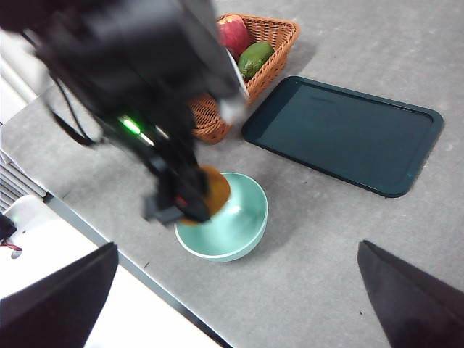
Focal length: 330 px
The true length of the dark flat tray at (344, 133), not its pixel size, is 27cm.
